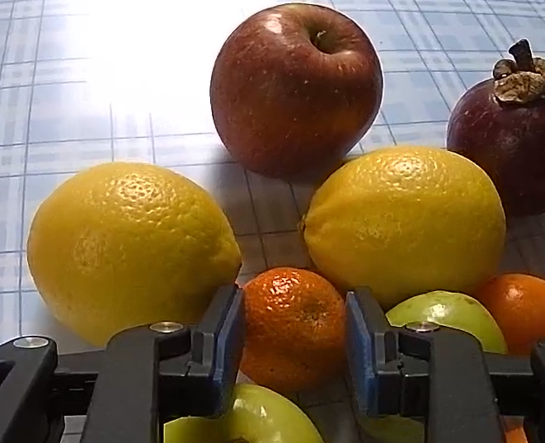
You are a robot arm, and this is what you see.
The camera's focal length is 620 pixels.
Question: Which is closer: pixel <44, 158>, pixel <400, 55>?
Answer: pixel <44, 158>

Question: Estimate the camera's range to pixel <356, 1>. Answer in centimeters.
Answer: 31.6

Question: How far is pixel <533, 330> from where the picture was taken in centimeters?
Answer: 17.5

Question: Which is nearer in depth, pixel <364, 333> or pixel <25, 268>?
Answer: pixel <364, 333>

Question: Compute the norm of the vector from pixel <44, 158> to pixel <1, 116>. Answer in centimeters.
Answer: 3.2

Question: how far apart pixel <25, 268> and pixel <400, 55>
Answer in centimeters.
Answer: 20.1

